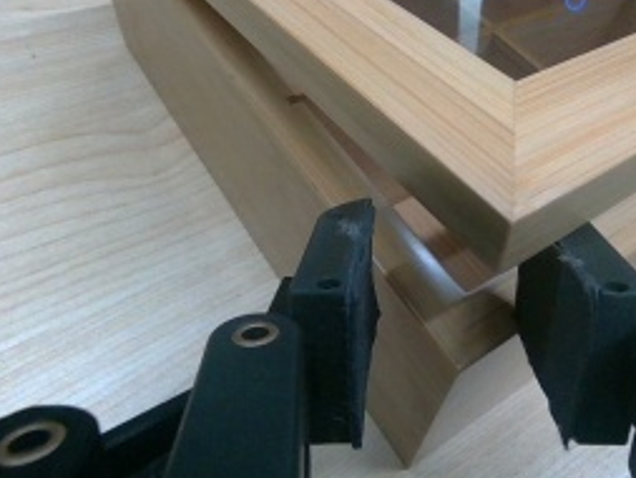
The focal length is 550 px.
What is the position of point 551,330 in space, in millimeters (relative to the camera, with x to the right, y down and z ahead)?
(36, 14, 79)

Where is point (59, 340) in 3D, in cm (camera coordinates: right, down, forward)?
(-8.0, 3.2, 18.4)

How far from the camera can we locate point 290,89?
14.0 cm

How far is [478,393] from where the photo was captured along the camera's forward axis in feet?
0.383

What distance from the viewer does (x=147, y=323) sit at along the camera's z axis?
18.7cm

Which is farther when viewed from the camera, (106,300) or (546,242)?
(106,300)

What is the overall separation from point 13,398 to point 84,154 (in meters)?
0.099

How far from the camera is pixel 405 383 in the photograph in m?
0.113

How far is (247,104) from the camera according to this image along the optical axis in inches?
5.50

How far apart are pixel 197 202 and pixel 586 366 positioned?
171 millimetres

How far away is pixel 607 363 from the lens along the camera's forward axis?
6.9 cm

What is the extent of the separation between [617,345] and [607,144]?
0.091 feet

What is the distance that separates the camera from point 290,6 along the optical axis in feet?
0.324

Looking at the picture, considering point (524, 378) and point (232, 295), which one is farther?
point (232, 295)

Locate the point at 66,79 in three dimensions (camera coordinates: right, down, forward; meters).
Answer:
(-0.110, -0.071, 0.258)

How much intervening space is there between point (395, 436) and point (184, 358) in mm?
71

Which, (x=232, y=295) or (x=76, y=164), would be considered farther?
(x=76, y=164)

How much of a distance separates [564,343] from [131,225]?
171 millimetres

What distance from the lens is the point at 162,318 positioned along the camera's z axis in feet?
0.617

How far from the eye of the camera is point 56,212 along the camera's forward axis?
8.44 inches

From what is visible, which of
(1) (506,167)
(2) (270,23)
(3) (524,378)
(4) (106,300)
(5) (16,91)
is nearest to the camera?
(1) (506,167)

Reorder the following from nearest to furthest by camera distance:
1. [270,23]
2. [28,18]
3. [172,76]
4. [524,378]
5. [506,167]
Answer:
[506,167] < [270,23] < [524,378] < [172,76] < [28,18]

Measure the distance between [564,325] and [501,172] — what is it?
0.98 inches
